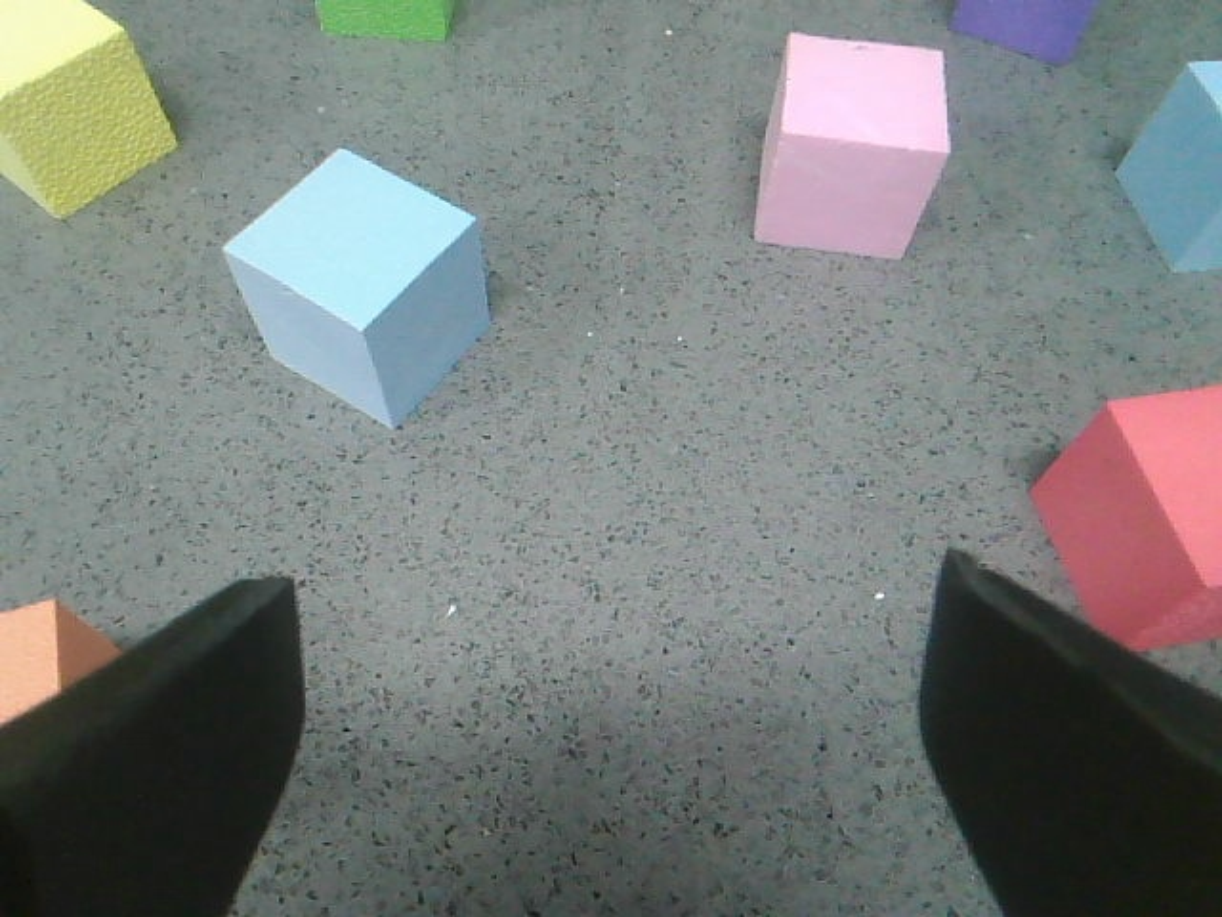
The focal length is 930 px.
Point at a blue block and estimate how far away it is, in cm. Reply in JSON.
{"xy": [1179, 138], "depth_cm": 38.5}
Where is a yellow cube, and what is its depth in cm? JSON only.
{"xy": [65, 106], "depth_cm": 36.4}
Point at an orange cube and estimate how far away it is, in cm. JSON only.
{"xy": [50, 648], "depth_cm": 23.5}
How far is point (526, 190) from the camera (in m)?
0.410
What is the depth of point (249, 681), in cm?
9.0
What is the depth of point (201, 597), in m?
0.307
